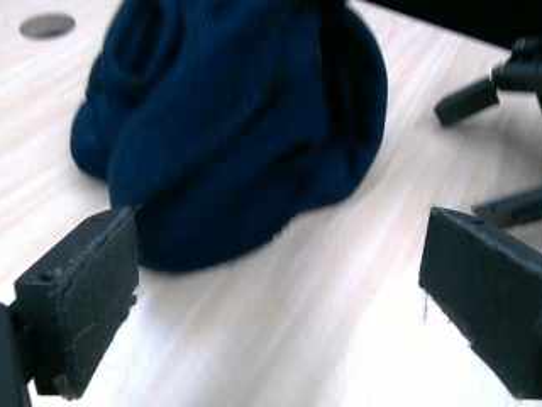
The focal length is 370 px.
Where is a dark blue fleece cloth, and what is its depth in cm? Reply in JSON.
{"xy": [227, 126], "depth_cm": 16.8}
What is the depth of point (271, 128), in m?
0.185
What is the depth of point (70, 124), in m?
0.265
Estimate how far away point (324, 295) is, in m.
0.199
